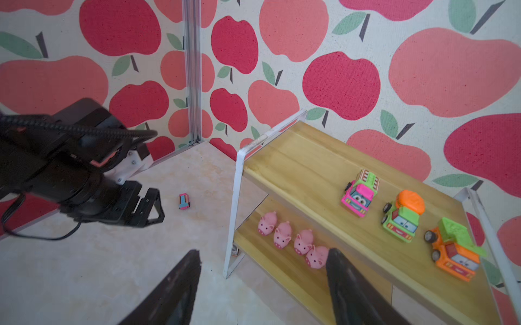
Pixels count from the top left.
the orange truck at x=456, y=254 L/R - Right.
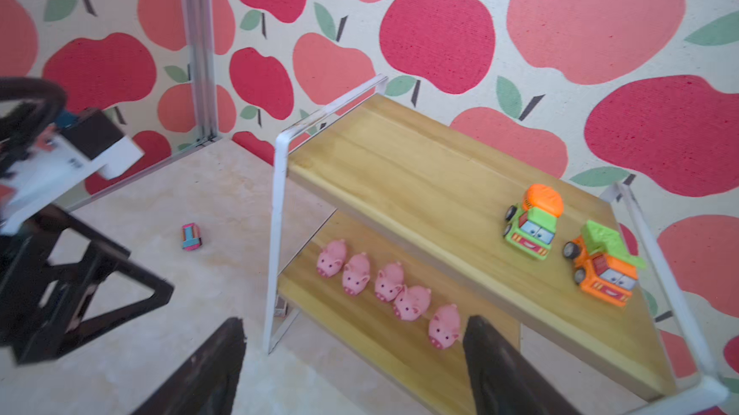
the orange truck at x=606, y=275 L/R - Right.
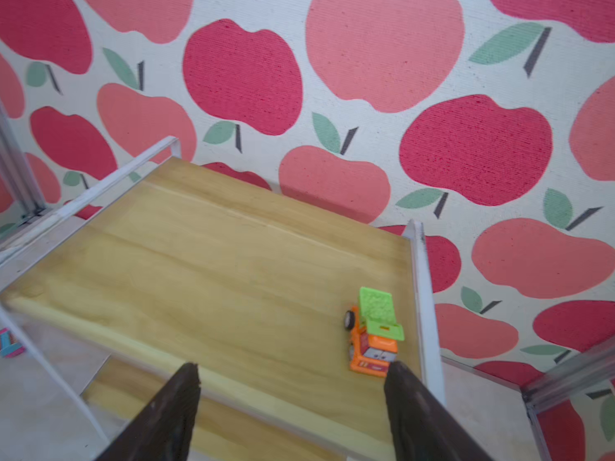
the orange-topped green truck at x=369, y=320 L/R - Right.
